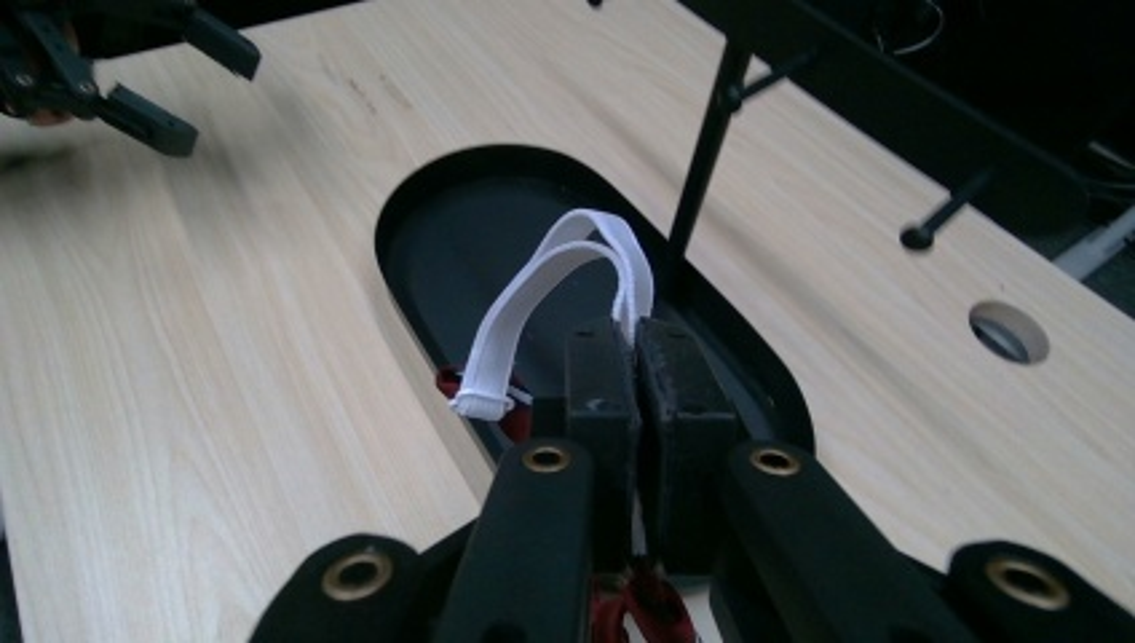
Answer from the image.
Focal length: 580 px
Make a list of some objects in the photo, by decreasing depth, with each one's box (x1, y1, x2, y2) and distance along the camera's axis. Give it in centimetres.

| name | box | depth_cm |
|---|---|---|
| black oval tray | [375, 145, 814, 453] | 37.7 |
| black metal stand | [661, 43, 816, 287] | 29.8 |
| black metal stand | [899, 169, 993, 252] | 15.6 |

